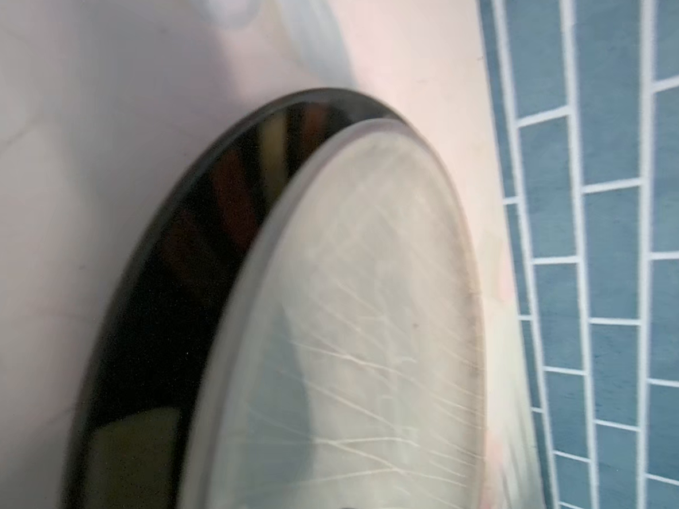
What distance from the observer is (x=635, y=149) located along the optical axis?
34.9cm

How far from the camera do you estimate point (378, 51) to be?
20.9cm

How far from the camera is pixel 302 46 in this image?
160 mm

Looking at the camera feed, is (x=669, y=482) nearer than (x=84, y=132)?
No

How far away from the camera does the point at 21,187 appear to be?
0.248ft

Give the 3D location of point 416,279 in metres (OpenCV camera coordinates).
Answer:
(0.033, 0.012, 0.187)

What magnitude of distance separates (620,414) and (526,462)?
10.2 cm

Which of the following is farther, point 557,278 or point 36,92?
point 557,278

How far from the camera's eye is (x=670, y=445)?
434mm

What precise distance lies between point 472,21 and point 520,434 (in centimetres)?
35.8

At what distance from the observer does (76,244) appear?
8.4 cm

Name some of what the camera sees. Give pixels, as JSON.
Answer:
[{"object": "grey lined plate", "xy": [358, 347]}, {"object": "larger dark-rimmed plate", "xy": [160, 318]}]

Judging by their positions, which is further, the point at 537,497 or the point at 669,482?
the point at 537,497

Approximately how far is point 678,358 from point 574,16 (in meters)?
0.285

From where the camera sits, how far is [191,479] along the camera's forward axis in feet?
0.261

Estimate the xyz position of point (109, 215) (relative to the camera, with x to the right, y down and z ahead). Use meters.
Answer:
(-0.059, -0.009, 0.091)

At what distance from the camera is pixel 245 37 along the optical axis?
0.135 metres

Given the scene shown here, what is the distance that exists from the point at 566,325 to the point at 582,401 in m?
0.093
